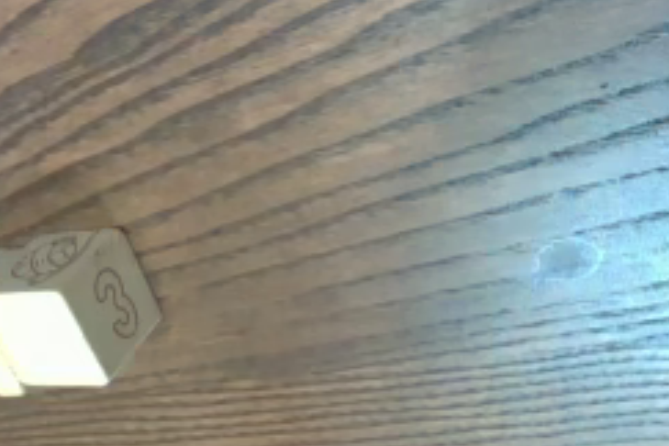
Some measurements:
how wide the cream cube at <72, 315> is?
roughly 41 mm
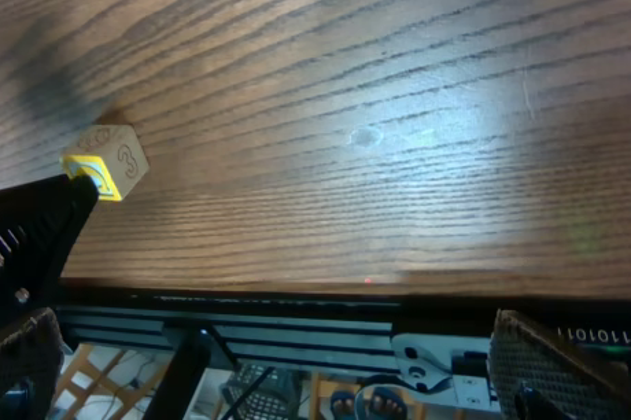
how wide the block at <104, 157> is?
roughly 39 mm
